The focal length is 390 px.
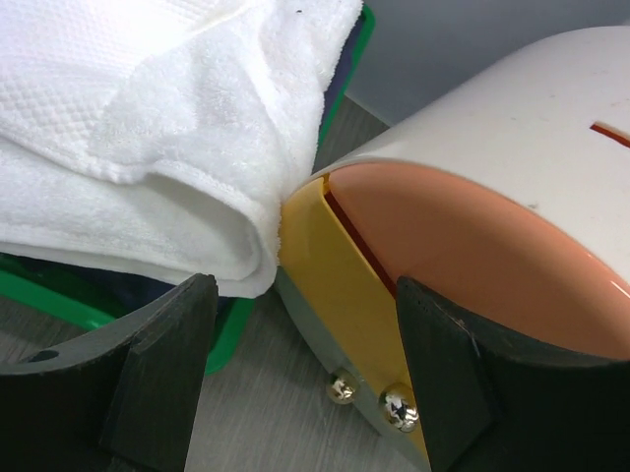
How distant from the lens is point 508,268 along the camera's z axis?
11.3cm

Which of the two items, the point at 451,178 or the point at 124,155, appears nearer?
the point at 451,178

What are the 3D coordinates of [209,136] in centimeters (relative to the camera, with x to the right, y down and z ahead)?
(-4.9, -4.7, 17.6)

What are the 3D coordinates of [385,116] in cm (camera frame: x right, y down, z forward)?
(8.0, -14.1, 44.6)

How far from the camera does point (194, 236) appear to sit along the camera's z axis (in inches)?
7.40

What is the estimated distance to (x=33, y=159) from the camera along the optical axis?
16.2 centimetres

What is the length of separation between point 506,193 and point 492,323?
0.126ft

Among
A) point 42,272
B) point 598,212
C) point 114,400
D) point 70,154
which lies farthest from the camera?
point 42,272

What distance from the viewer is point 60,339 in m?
0.241

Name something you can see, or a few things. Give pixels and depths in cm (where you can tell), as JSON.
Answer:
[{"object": "large cream cylinder", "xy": [512, 129]}, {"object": "green tray", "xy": [59, 300], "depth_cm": 19.7}, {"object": "white towel", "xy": [129, 118], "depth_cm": 16.7}]

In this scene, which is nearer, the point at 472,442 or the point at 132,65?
the point at 472,442

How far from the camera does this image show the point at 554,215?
4.18 inches

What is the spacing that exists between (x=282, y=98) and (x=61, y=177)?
0.108m

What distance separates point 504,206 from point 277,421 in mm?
243

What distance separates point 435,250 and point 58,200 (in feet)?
0.505

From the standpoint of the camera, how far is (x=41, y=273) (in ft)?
0.689

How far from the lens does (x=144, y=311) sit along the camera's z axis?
0.106 meters

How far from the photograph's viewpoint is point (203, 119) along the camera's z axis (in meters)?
0.178
